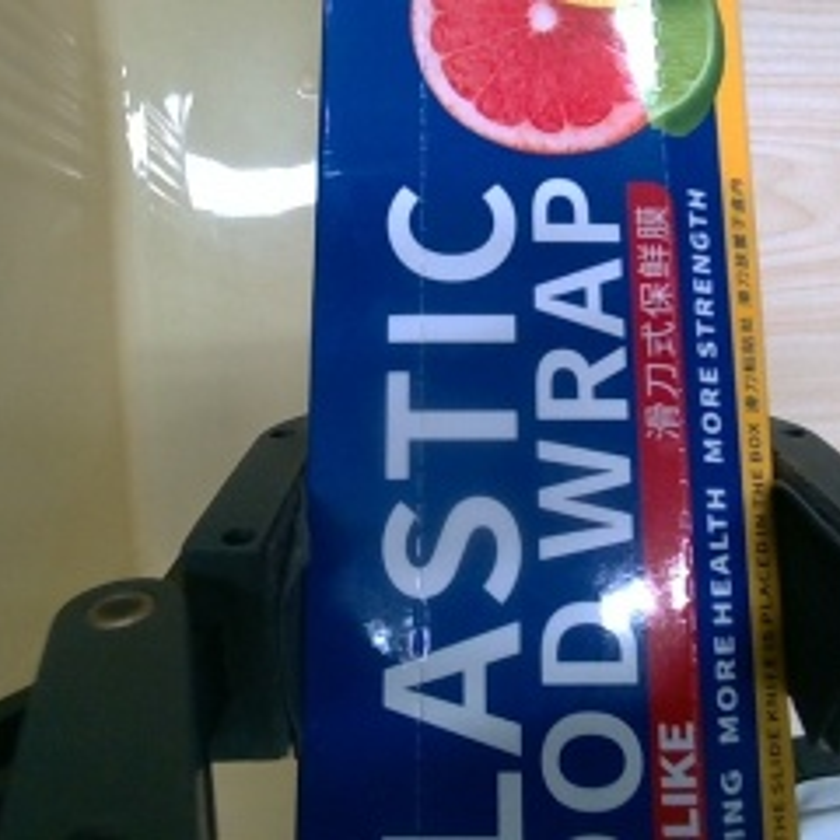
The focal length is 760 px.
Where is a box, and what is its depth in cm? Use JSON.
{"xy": [544, 670], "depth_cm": 8.1}
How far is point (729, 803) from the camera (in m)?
0.080
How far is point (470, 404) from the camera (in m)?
0.086
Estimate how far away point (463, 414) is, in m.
0.085
